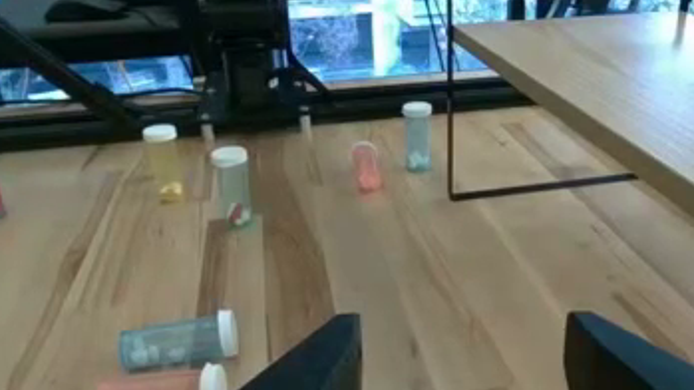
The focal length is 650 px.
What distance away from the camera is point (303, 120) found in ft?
2.408

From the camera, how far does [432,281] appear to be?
1.436 ft

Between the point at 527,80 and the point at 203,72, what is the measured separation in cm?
47.4

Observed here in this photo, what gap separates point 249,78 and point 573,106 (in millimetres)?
488

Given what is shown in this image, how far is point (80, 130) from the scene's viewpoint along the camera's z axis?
729mm

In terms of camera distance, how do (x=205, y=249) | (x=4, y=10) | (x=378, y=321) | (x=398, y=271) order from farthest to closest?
1. (x=4, y=10)
2. (x=205, y=249)
3. (x=398, y=271)
4. (x=378, y=321)

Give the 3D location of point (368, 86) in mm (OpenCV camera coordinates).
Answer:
(29, -130, 786)

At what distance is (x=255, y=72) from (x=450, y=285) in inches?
15.62

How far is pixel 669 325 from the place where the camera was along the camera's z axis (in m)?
0.373

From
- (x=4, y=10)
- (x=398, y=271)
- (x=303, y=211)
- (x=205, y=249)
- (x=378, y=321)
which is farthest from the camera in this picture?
(x=4, y=10)

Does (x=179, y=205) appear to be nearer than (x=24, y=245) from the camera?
No

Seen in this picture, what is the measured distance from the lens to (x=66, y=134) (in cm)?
72.8

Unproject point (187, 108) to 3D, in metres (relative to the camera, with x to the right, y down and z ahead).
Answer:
(-0.176, -0.097, 0.754)

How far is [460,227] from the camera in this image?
0.504 m

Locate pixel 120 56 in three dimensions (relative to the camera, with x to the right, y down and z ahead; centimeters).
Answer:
(-35.1, -21.5, 105.9)

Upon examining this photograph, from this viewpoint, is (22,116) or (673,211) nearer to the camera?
(673,211)

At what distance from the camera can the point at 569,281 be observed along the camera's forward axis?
1.395 feet

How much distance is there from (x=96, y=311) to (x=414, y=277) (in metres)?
0.210

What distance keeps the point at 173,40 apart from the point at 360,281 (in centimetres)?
73.2

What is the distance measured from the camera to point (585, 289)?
41.4 centimetres

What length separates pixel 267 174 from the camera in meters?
0.629

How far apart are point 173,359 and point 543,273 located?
24.6cm

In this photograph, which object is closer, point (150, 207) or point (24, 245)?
point (24, 245)
